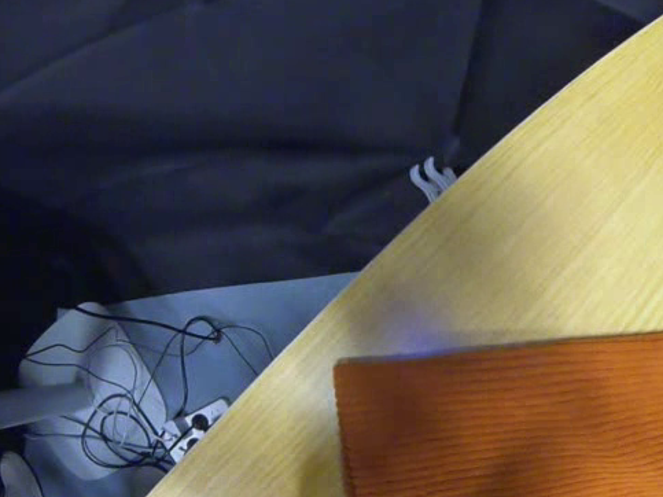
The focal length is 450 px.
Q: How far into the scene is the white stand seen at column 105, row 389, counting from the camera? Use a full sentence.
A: The white stand seen at column 105, row 389 has a depth from the camera of 33.1 inches.
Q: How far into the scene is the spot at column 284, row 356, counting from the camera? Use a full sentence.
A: The spot at column 284, row 356 has a depth from the camera of 5.3 inches.
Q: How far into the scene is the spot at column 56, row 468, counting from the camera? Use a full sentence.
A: The spot at column 56, row 468 has a depth from the camera of 31.8 inches.
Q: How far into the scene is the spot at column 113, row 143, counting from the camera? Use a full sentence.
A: The spot at column 113, row 143 has a depth from the camera of 24.2 inches.
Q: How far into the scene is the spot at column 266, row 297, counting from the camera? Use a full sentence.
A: The spot at column 266, row 297 has a depth from the camera of 34.4 inches.
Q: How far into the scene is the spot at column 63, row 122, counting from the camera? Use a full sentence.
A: The spot at column 63, row 122 has a depth from the camera of 20.3 inches.
